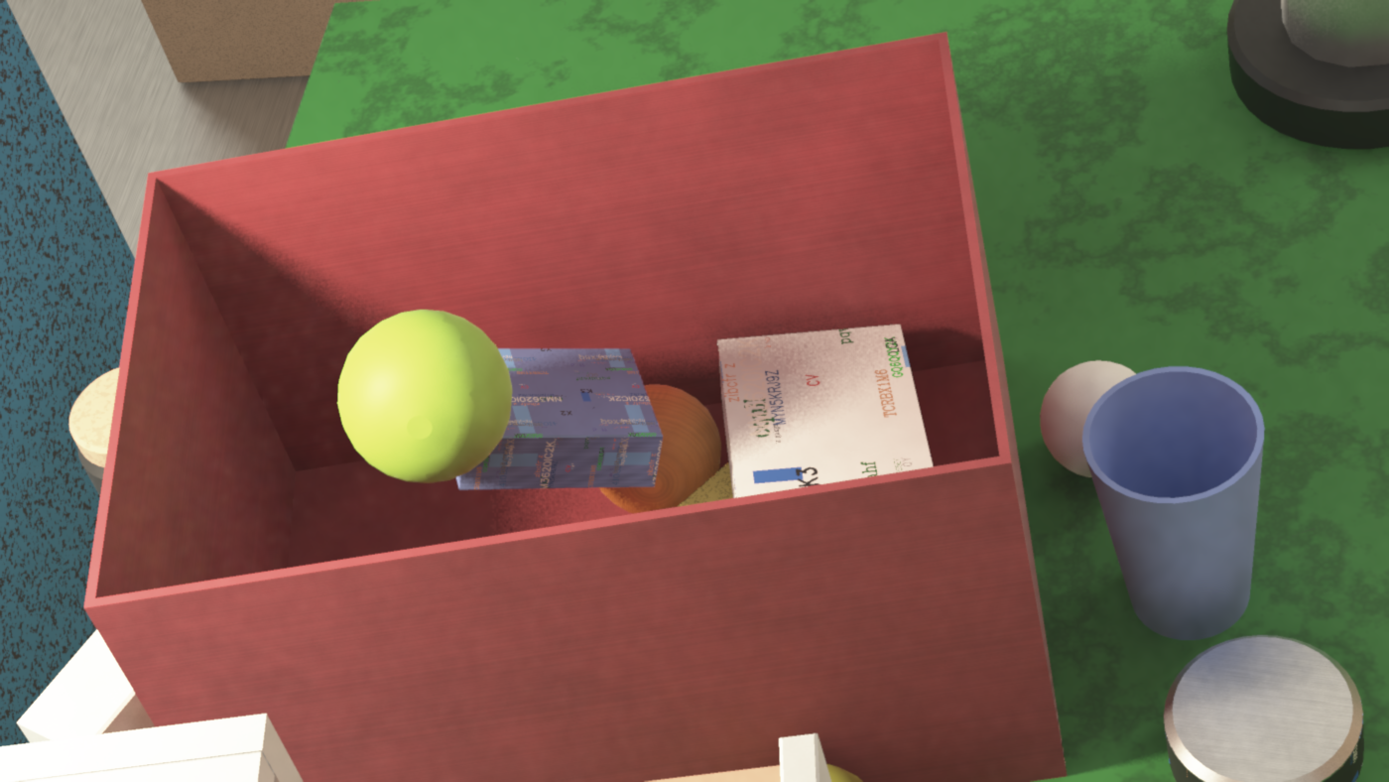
Q: i need the depth for the can at (1264, 715)
I need it in feet. A rough figure will do. Answer in JSON.
A: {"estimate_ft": 4}
Q: i need the depth for the cup at (1176, 456)
I need it in feet. A rough figure will do. Answer in JSON.
A: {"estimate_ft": 4}
Q: i need the depth for the box at (572, 424)
I need it in feet. A rough figure will do. Answer in JSON.
A: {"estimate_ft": 4}
Q: i need the depth for the spot at (1146, 611)
I need it in feet. A rough figure will do. Answer in JSON.
A: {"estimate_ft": 4}
